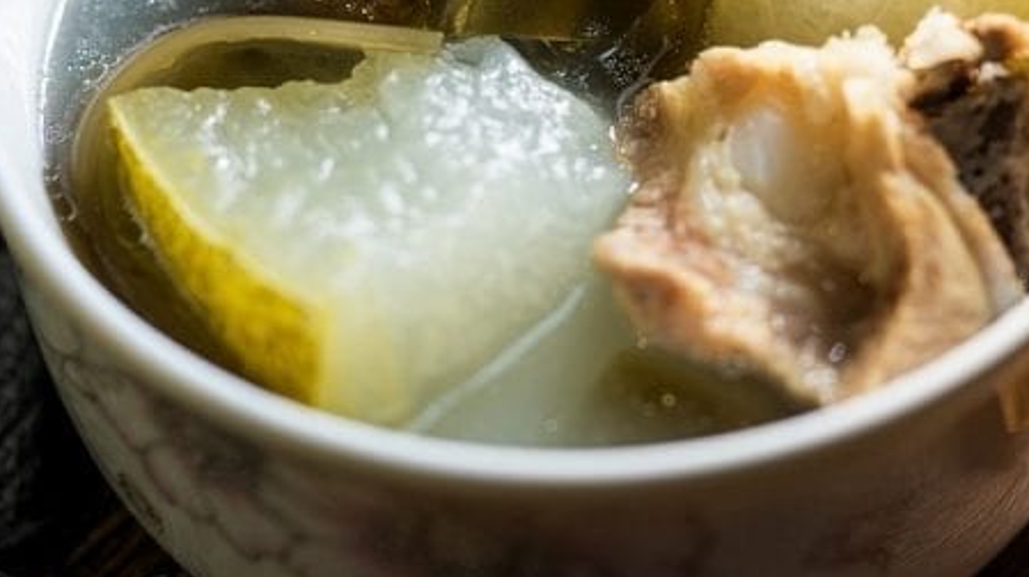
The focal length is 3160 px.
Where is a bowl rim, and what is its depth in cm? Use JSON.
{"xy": [574, 463], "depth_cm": 29.7}
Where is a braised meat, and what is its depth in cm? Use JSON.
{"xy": [805, 216], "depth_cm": 32.6}
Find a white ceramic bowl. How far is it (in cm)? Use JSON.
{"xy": [558, 516], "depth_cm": 29.9}
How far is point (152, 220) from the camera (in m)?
0.331
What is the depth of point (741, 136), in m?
0.327
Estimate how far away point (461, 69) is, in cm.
34.2
